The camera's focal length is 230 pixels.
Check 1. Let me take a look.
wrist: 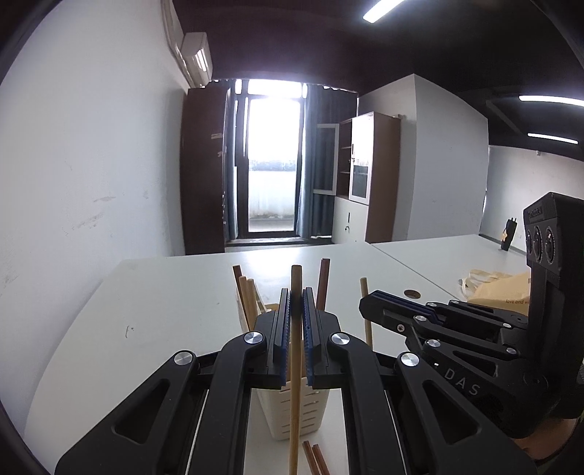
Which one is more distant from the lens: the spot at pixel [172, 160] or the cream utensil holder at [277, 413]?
the spot at pixel [172, 160]
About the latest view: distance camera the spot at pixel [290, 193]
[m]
about 3.20 m
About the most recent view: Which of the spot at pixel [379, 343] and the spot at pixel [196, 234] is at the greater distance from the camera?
the spot at pixel [196, 234]
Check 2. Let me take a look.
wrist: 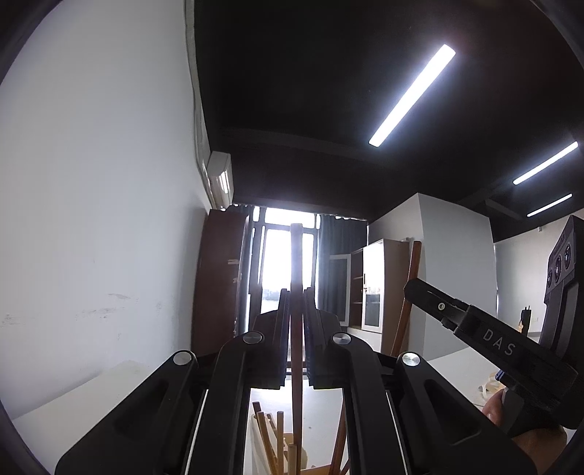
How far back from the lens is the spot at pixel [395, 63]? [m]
about 1.15 m
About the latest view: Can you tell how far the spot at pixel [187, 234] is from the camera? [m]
about 1.65 m
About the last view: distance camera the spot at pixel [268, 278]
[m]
about 3.17 m
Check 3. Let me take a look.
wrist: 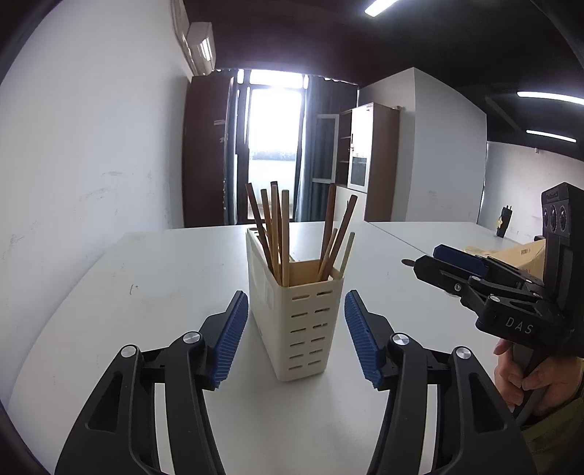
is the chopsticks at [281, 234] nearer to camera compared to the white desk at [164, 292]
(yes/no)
yes
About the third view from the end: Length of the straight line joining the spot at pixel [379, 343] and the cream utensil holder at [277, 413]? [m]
about 0.28 m
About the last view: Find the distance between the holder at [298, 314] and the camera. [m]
about 0.21 m
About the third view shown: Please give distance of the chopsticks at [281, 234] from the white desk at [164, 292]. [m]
about 0.36 m
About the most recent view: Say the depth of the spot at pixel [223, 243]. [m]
about 0.69 m
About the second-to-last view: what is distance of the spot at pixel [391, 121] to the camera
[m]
about 1.37 m
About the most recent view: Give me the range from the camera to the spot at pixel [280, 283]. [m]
about 0.23 m
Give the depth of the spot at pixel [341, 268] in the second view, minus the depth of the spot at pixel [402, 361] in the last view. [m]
2.97 m
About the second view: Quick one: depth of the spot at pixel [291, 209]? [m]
about 3.20 m
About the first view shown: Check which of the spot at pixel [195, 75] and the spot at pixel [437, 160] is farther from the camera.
the spot at pixel [437, 160]
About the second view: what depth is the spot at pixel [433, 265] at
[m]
about 2.03 m
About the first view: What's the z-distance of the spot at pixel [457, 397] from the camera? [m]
about 0.04 m
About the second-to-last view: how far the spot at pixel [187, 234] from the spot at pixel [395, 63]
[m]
about 2.11 m
